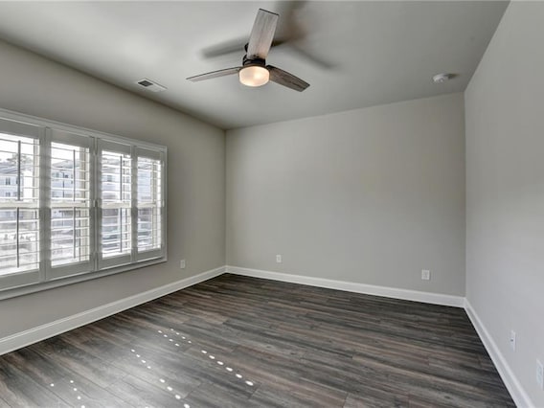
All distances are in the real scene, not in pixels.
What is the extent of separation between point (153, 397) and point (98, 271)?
174cm

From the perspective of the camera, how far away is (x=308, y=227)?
4.36 m

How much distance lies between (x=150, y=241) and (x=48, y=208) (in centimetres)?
130

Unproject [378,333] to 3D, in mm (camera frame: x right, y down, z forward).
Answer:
(1096, 1333, 2728)

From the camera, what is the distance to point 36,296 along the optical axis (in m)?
2.50

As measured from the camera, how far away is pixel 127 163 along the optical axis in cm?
326

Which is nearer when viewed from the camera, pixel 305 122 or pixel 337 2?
pixel 337 2

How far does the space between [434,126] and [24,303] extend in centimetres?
499

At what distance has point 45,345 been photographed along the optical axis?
2424 mm

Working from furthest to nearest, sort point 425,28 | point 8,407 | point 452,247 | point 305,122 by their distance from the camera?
point 305,122
point 452,247
point 425,28
point 8,407

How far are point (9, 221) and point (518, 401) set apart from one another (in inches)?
160

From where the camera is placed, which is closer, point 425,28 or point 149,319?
point 425,28

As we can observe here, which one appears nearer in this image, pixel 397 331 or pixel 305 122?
pixel 397 331

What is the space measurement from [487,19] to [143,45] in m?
2.82

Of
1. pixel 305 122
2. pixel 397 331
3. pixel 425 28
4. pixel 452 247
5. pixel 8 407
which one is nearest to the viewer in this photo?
pixel 8 407

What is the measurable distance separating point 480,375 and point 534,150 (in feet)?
5.59

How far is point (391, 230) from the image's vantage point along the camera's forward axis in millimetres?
3788

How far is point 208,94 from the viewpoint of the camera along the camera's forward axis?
3.41 meters

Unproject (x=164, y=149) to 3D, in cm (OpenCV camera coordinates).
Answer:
(-155, -78, 375)

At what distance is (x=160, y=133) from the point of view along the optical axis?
375 cm

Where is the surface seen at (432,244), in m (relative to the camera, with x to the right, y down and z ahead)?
(2.14, 0.54, 3.56)

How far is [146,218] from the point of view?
139 inches

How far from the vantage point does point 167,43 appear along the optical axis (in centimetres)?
235
